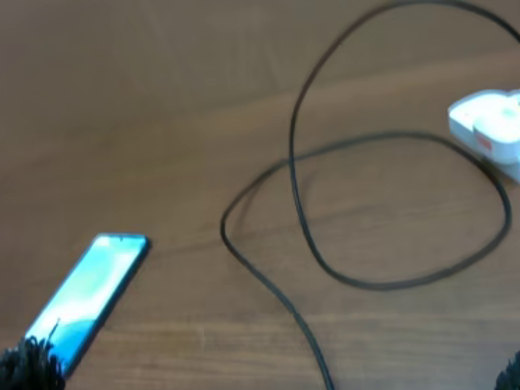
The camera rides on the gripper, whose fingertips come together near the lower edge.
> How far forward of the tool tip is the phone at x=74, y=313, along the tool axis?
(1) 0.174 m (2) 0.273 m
2
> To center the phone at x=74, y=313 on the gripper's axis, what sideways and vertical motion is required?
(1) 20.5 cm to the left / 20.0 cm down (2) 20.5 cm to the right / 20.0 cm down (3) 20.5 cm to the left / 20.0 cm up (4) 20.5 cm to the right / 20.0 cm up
1
